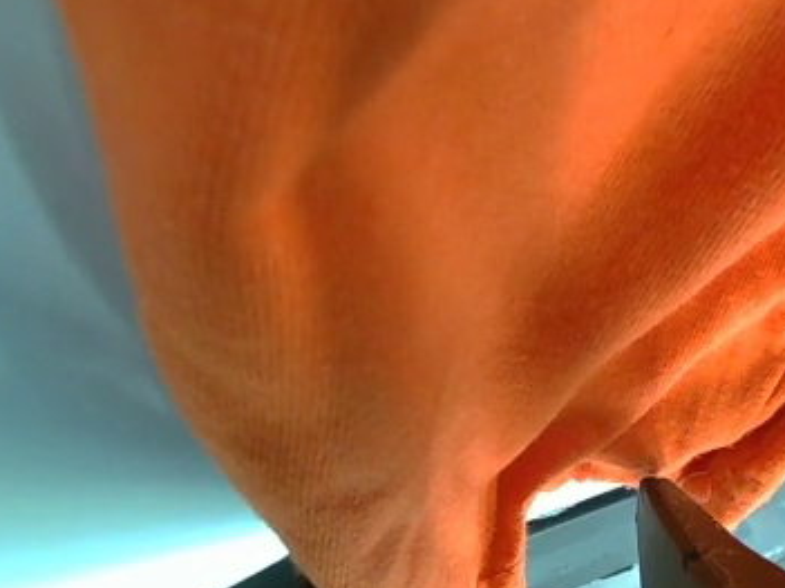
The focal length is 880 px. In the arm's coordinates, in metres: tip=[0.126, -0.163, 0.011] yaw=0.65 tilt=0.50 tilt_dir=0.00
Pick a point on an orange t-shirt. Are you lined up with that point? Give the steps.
Orange t-shirt: at (582, 184)
Spot straight below the gripper: (511, 495)
Error right in the image ≈ 0.010 m
Error up in the image ≈ 0.076 m
Image right, in the arm's axes = (cos(yaw), sin(yaw)) = (cos(0.65), sin(0.65)) = (0.796, 0.605)
Image up, in the arm's axes = (-sin(yaw), cos(yaw)) = (-0.605, 0.796)
Move = error right × image right + error up × image up = 0.010 × (0.796, 0.605) + 0.076 × (-0.605, 0.796) = (-0.038, 0.067) m
Target = tip + move = (0.126, -0.163) + (-0.038, 0.067) = (0.088, -0.096) m
Length of the move = √((-0.038)² + 0.067²) = 0.077 m
Lined up (within 0.02 m)? 0.077 ≥ 0.02, so no
